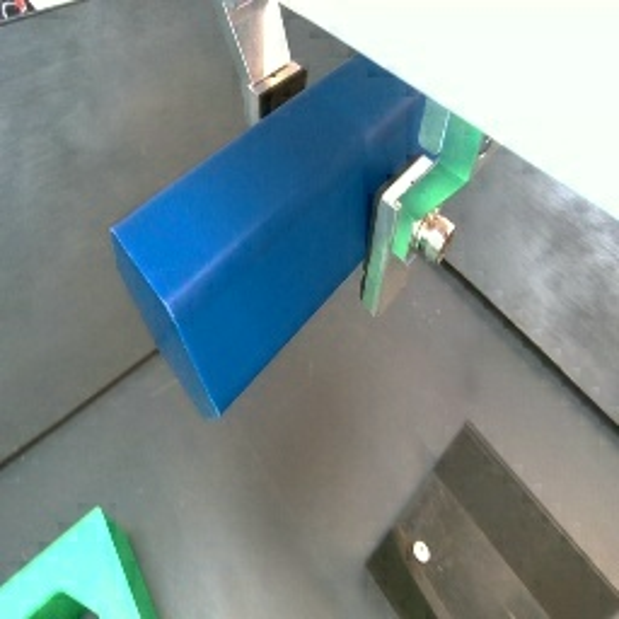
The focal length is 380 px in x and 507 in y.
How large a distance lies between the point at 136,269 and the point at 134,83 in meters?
0.265

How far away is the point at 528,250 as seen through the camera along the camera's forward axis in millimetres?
362

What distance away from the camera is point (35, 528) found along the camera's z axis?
0.267 meters

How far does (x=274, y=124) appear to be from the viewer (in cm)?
12.3

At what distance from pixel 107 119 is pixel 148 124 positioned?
0.031 metres

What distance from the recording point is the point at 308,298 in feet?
0.417

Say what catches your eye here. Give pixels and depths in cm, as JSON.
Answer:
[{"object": "dark block", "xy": [496, 545], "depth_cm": 27.2}]

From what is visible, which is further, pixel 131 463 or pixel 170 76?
pixel 170 76

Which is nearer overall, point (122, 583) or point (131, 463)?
point (122, 583)

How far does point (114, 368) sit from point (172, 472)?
8.4 centimetres

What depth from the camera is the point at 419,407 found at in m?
0.329

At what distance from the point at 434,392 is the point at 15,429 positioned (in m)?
0.337

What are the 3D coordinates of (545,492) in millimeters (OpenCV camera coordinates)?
(195, 108, 301)

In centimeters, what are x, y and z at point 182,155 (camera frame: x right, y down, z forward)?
(-10.5, -10.3, 33.0)

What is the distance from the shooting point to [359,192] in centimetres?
12.5

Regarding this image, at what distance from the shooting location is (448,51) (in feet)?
0.224

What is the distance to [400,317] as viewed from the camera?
14.67 inches

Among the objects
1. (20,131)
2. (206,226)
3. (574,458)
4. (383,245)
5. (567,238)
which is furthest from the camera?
(567,238)
